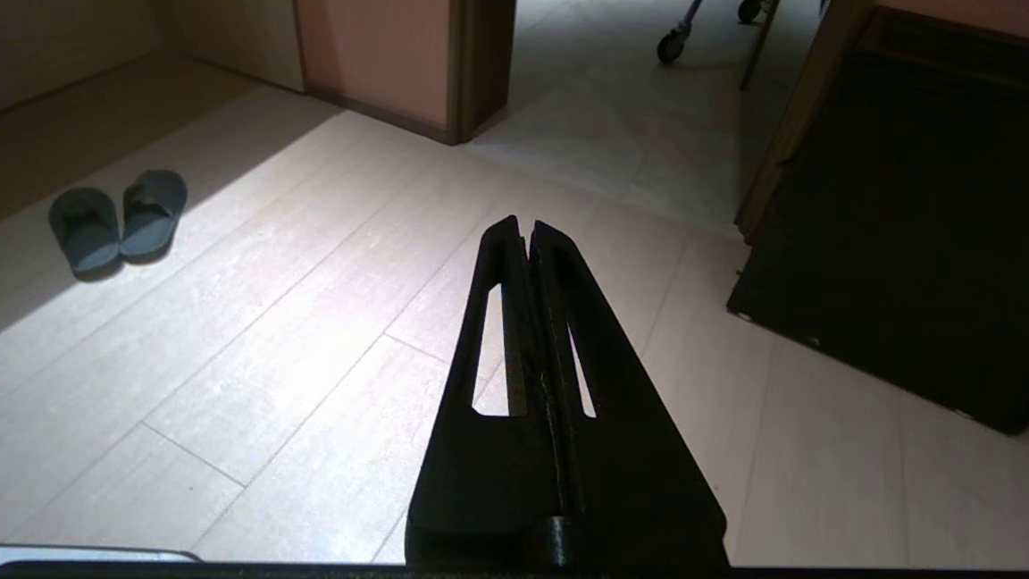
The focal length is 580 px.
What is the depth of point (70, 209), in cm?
109.3
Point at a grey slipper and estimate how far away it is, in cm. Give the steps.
Location: (154, 197)
Endpoints: (123, 215), (178, 218)
Apparent size = sqrt((178 - 123)^2 + (218 - 215)^2) = 55 px
Physical size: about 10.4 cm
Distance from the camera = focal length * physical size / apparent size = 580 * 10.4 / 55 = 109.7 cm
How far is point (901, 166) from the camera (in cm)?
76.6
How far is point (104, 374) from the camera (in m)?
0.869
